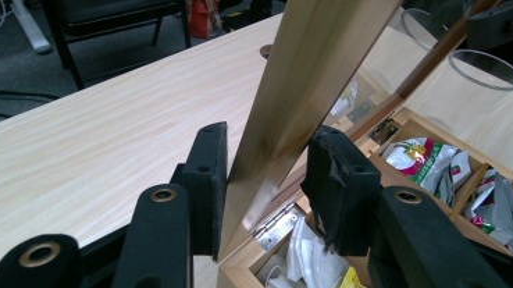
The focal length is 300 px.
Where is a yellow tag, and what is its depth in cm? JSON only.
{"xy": [355, 285], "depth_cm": 18.5}
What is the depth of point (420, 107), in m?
0.398
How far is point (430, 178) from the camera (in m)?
0.251
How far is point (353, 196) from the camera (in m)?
0.074
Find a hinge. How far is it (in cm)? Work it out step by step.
Location: (273, 230)
Edges: (271, 217), (286, 234)
Apparent size = sqrt((286 - 271)^2 + (234 - 217)^2) = 23 px
Actual size ≈ 1.4 cm
Depth = focal length * actual size / apparent size = 300 * 1.4 / 23 = 18.3 cm
